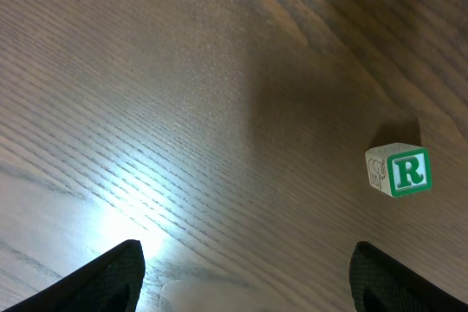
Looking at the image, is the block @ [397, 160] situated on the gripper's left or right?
right
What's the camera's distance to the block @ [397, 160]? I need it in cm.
18.7 cm
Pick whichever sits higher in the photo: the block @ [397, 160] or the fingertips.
the block @ [397, 160]
